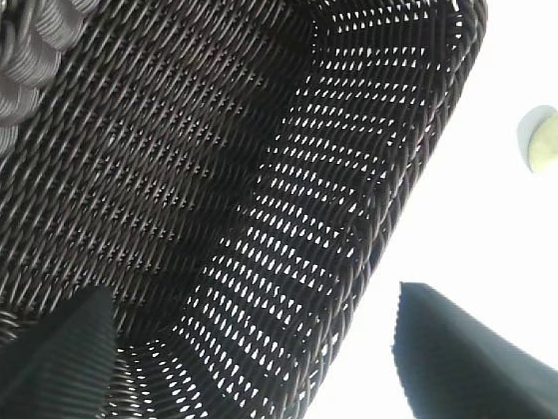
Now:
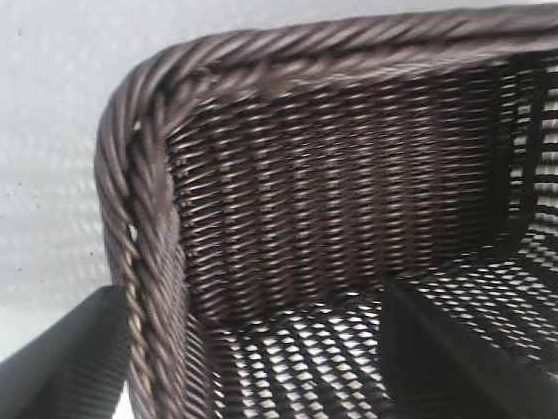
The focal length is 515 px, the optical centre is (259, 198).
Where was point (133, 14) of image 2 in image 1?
out of view
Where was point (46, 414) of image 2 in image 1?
on the gripper
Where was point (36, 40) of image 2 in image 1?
out of view
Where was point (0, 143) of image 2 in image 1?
out of view
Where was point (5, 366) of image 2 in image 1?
on the gripper
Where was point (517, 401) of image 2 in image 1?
on the gripper
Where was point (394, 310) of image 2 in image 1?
on the gripper
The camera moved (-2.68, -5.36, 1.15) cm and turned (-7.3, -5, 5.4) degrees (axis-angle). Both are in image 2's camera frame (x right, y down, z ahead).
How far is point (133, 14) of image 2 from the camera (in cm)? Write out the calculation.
Same point in image 1: out of view, so can't triangulate
Depth by eye ≈ 22.0 cm
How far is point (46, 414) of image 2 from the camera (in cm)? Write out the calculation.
Same point in image 1: it moves with the camera, so can't triangulate
Depth by eye ≈ 6.6 cm
